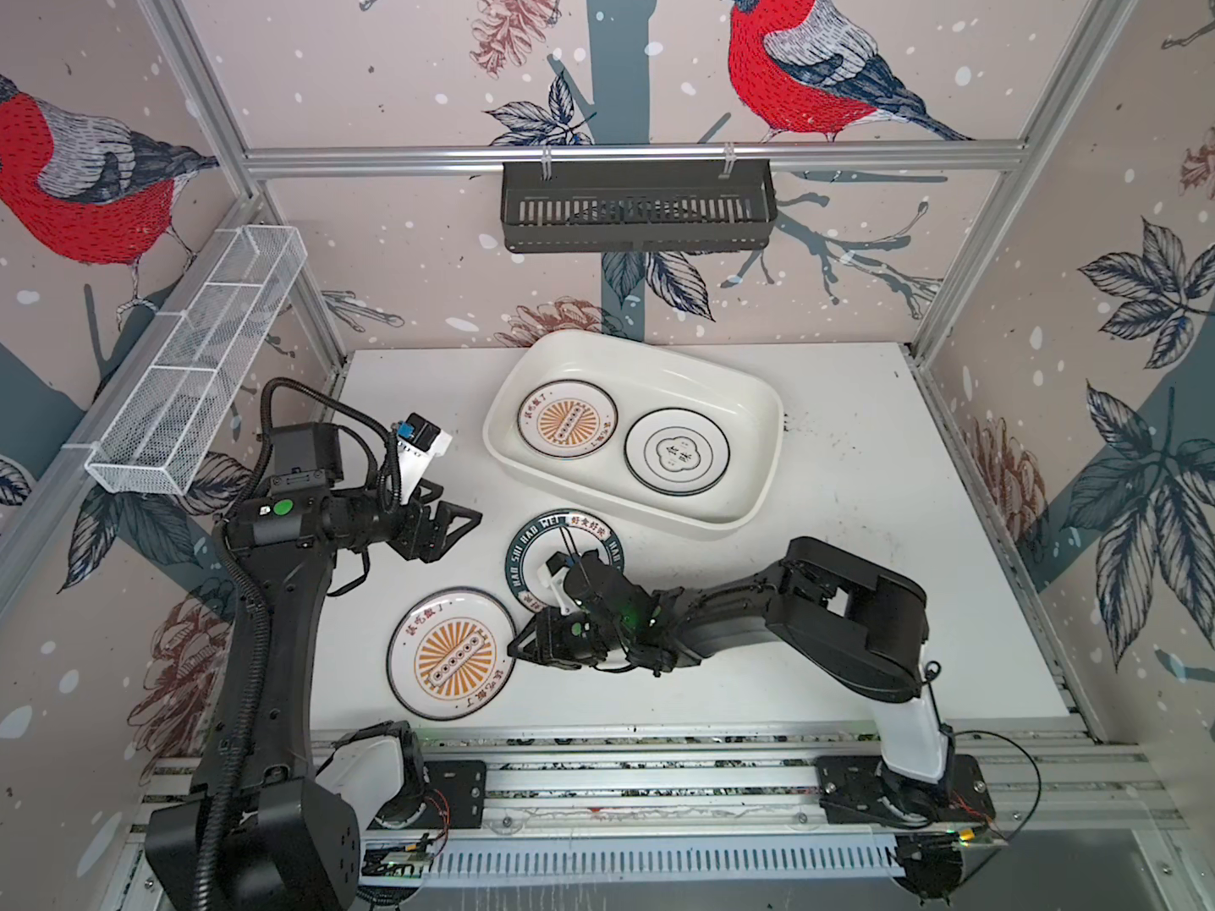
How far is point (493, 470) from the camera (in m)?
1.047
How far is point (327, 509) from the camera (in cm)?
53.8
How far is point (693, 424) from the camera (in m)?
1.098
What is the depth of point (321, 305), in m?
1.178
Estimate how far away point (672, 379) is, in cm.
115.1
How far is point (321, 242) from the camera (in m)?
1.082
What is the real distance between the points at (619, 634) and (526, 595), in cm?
24.0
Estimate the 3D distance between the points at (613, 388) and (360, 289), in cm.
51.8
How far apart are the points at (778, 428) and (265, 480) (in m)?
0.744
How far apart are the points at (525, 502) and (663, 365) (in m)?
0.350
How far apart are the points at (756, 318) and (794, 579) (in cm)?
76.1
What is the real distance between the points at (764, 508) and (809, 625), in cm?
40.8
